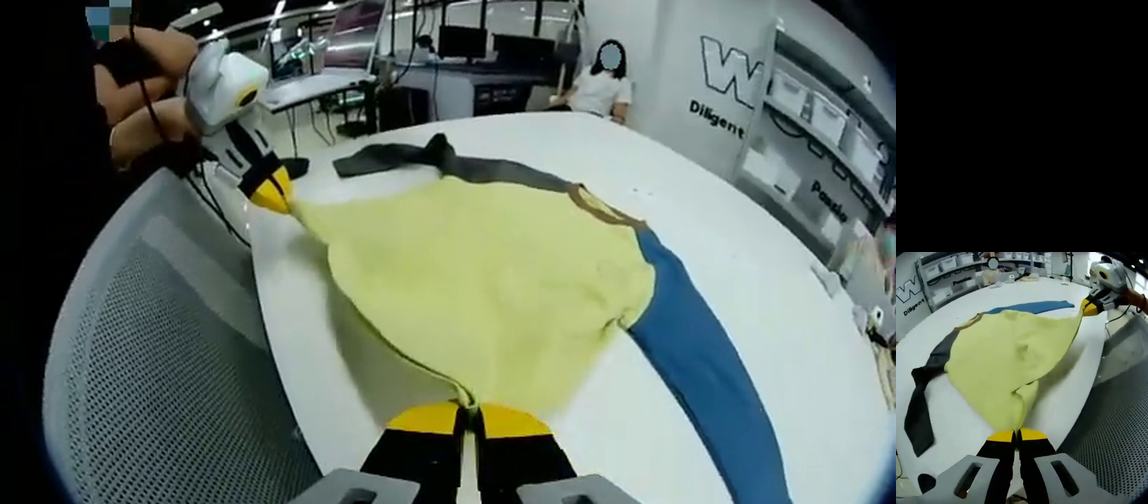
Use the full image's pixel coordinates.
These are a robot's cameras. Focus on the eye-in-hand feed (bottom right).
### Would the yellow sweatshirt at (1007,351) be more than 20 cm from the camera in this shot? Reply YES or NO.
YES

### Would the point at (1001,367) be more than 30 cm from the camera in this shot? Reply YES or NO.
NO

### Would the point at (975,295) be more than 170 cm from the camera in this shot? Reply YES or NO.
NO

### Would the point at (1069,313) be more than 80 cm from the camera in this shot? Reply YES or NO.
NO

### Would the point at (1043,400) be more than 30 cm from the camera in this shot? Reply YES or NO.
NO

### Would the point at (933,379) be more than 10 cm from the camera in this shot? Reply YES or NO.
YES

